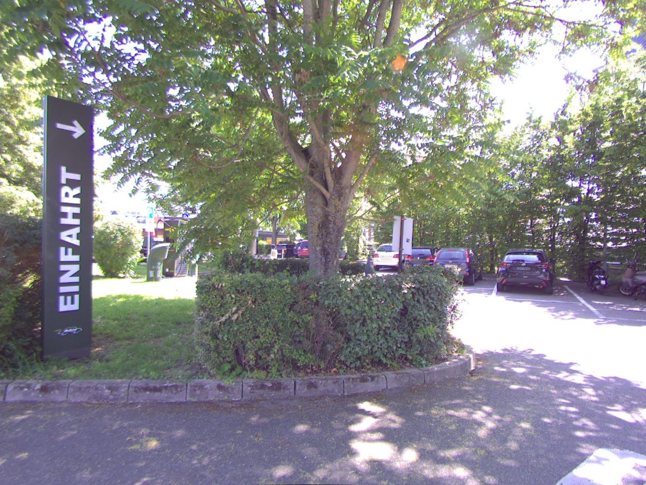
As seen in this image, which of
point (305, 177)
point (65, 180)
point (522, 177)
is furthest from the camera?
point (522, 177)

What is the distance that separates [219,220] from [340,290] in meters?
4.81

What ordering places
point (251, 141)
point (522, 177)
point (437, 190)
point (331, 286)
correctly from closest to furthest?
point (331, 286) → point (251, 141) → point (437, 190) → point (522, 177)

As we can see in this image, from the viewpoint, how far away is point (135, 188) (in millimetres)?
8847

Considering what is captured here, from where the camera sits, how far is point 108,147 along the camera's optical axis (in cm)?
759

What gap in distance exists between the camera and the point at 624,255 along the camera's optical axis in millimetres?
14310

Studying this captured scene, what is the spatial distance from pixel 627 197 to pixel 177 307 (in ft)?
47.5

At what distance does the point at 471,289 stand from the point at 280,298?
11547 mm

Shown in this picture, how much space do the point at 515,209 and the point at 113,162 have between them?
53.6 feet

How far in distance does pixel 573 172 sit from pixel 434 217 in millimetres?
8759

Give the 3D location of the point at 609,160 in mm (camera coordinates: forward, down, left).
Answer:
(13073, -2514, -9177)

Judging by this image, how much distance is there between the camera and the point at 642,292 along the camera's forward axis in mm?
12310

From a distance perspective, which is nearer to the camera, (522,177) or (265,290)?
(265,290)

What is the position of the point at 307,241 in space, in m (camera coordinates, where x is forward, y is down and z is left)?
(6.65, -0.02, 0.26)

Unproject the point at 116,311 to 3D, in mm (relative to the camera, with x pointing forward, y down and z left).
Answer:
(7084, 1199, 3743)

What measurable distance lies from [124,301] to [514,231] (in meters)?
16.8

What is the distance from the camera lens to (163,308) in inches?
297

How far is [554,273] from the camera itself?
17.6 metres

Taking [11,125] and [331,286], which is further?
[11,125]

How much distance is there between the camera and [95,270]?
14.6 meters

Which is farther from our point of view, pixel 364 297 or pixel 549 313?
pixel 549 313

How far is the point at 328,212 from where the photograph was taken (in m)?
6.48

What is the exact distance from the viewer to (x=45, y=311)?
4237mm
